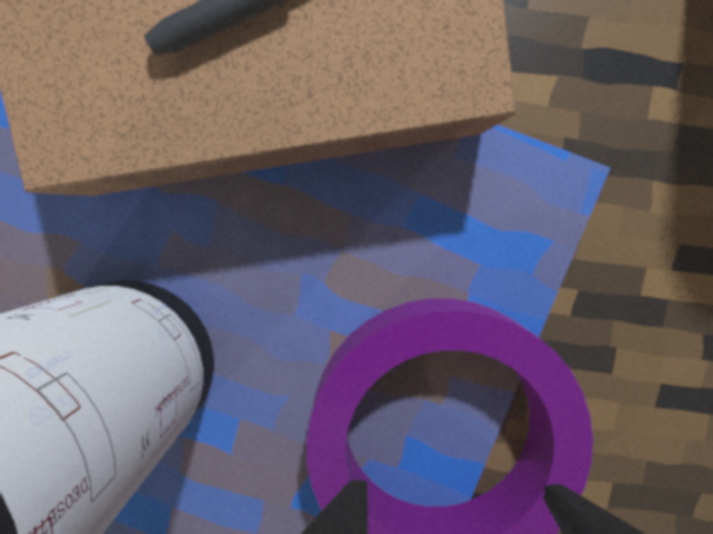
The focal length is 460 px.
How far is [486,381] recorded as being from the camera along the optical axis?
0.625 ft

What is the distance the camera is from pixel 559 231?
0.601 feet

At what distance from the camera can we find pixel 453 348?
164 mm

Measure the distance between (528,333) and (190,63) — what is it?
140mm

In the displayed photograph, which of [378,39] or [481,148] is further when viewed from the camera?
[481,148]

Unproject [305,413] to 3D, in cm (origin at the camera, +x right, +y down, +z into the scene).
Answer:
(-2.1, 6.1, 19.2)

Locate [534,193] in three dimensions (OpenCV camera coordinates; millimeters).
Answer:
(69, -29, 181)

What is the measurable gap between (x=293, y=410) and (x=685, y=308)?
16.6 centimetres

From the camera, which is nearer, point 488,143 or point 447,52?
point 447,52

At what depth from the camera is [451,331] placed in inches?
6.42

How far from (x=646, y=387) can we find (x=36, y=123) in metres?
0.24

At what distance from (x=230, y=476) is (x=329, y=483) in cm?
5.0

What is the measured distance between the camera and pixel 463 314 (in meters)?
0.16

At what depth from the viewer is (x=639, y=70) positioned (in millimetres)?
178

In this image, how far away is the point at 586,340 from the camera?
0.626 feet

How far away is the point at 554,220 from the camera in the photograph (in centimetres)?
18.3

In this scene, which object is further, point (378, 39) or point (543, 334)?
point (543, 334)
